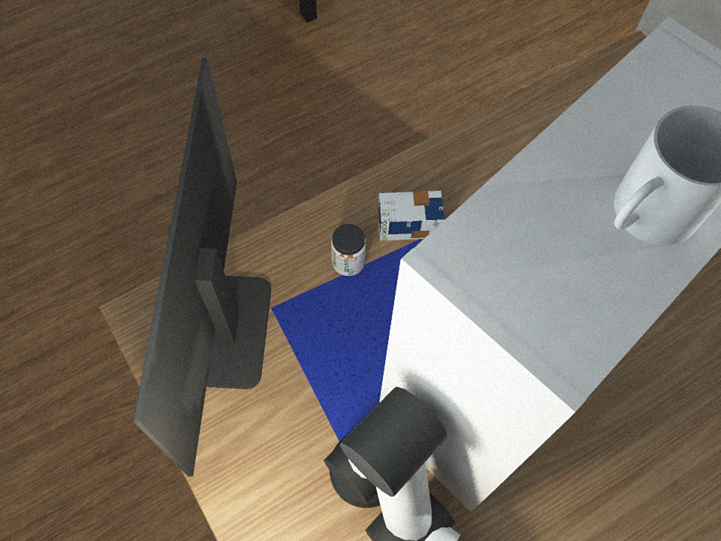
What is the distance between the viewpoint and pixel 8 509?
7.019 ft

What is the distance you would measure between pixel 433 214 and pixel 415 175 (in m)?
0.157

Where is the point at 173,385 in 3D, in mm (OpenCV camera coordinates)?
(-261, 160, 1037)

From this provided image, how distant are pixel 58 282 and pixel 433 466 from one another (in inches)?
66.04

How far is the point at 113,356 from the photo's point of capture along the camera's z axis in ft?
7.698

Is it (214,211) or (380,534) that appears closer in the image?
(380,534)

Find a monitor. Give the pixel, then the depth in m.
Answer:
[200,296], 1.176 m

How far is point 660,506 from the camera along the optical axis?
1.264 m

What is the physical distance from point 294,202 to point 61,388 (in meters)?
0.968

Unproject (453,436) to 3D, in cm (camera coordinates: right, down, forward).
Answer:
(12.9, 23.2, 103.6)

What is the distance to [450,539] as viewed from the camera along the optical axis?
1126mm

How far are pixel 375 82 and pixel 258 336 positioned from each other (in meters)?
1.714

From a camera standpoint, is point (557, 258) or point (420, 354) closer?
point (557, 258)

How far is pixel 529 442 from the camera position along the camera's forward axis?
826 mm

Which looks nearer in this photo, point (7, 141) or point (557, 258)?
point (557, 258)

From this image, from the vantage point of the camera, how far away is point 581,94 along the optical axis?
1.649 meters

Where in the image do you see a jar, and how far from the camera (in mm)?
(348, 249), 1353 mm

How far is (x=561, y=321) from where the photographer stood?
72.7 cm

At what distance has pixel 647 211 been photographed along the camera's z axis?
731 mm
